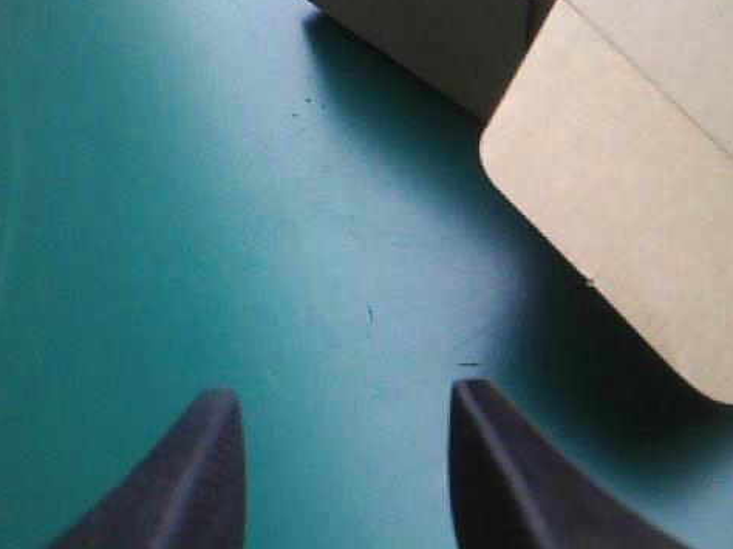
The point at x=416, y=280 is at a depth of 35 cm.
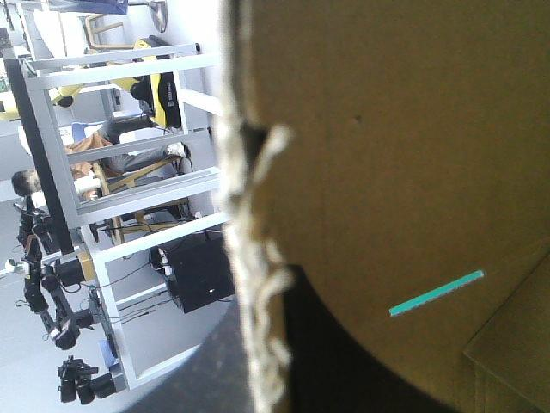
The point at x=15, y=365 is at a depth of 204 cm.
